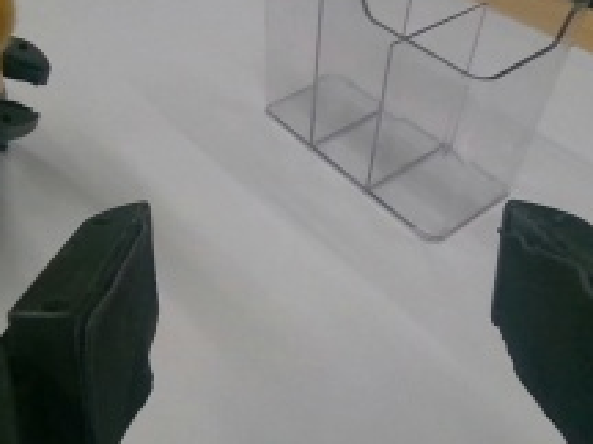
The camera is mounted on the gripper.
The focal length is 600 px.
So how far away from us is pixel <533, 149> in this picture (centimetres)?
31.7 centimetres
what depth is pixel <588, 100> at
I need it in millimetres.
351 millimetres
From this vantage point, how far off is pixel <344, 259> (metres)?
0.260 metres
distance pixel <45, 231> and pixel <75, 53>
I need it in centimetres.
14.7 centimetres
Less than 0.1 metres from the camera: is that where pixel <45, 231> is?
no
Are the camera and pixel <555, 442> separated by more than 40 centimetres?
no
